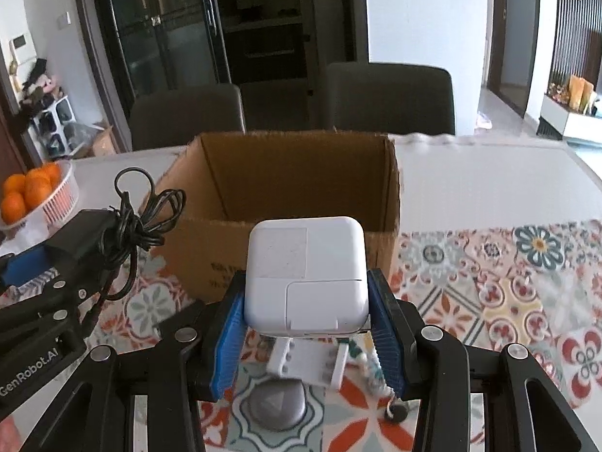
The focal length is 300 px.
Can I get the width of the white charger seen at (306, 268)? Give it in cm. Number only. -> 4.2
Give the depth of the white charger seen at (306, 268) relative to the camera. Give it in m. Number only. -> 0.102
